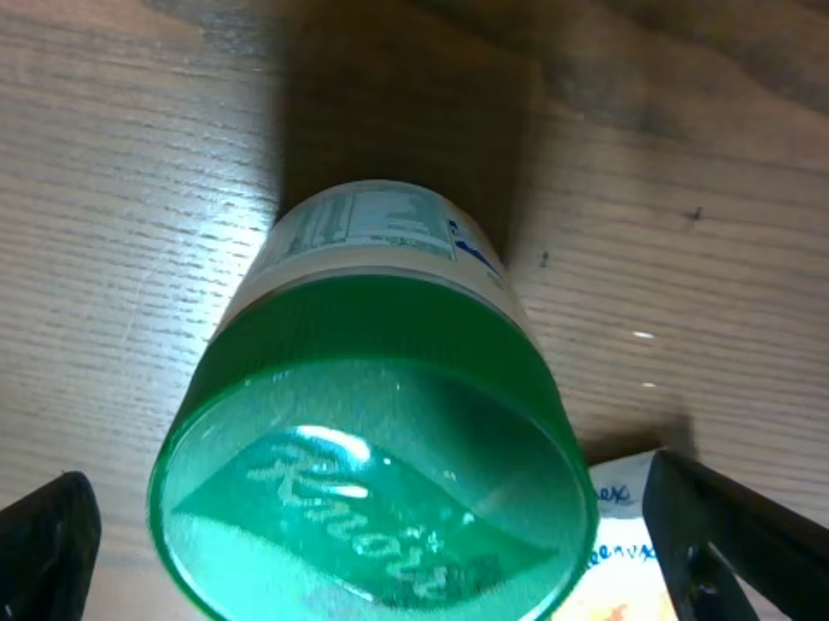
Question: End effector frame, image vertical: up or down toward the green lid?
Answer: up

